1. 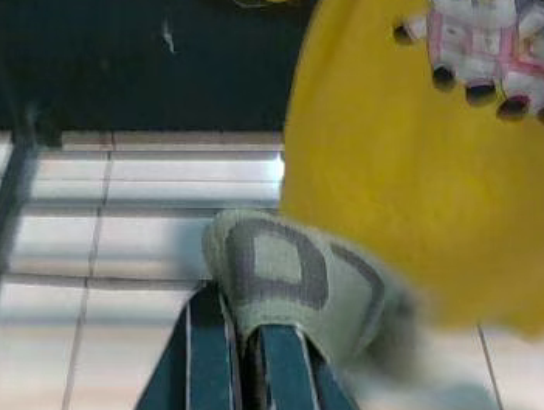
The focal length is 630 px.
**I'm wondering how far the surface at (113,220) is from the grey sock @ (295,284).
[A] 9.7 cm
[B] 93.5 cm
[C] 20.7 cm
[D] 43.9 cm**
[B] 93.5 cm

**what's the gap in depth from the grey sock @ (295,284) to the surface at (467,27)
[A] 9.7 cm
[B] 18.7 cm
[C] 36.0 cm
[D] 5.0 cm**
[C] 36.0 cm

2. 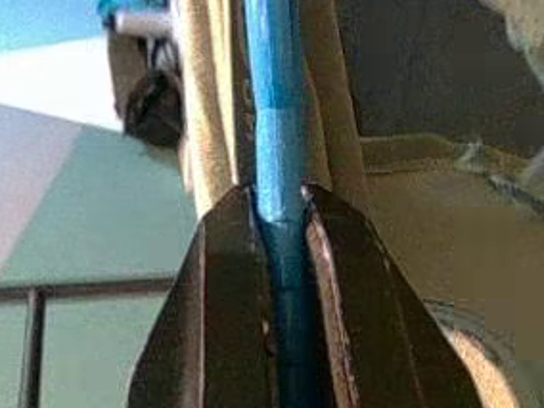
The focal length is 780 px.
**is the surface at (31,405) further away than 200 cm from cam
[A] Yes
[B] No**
[B] No

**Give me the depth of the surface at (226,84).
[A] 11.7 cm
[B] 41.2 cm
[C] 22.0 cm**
[A] 11.7 cm

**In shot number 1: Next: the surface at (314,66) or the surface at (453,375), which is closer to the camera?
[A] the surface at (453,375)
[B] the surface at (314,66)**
[B] the surface at (314,66)

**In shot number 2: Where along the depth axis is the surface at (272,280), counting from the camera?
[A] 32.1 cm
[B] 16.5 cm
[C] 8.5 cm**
[C] 8.5 cm

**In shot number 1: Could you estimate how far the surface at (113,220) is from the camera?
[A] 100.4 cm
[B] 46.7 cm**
[A] 100.4 cm

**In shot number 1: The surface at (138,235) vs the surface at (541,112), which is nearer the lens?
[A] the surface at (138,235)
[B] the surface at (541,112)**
[B] the surface at (541,112)

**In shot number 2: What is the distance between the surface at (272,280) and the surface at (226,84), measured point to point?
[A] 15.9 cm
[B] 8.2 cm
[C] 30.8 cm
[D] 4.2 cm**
[D] 4.2 cm

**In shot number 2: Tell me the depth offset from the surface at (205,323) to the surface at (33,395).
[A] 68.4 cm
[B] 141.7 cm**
[A] 68.4 cm

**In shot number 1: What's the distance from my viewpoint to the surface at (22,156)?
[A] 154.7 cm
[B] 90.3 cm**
[B] 90.3 cm

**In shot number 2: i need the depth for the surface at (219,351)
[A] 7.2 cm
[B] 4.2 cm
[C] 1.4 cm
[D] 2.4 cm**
[A] 7.2 cm

